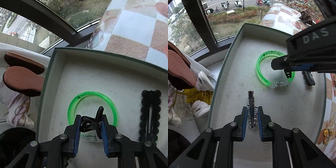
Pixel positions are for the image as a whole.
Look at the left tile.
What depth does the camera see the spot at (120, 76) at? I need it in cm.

12.9 centimetres

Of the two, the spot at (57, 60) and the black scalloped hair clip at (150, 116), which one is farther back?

the spot at (57, 60)

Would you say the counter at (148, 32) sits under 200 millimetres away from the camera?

yes

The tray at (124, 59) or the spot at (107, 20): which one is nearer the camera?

the tray at (124, 59)

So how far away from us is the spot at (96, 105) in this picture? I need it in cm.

14.1 centimetres

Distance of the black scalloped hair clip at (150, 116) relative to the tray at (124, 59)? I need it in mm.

79 millimetres

